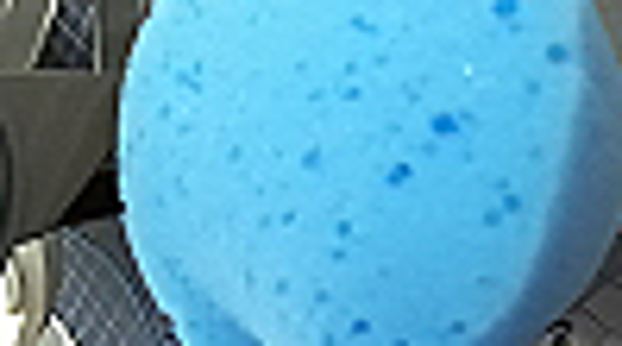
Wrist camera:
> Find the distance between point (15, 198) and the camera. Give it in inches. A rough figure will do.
8 inches
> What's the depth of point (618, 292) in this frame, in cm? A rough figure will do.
70 centimetres
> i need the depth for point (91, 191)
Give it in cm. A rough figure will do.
25 centimetres
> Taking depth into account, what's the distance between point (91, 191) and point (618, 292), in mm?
661 millimetres
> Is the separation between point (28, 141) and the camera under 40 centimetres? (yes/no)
yes
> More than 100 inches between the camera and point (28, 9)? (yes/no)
no
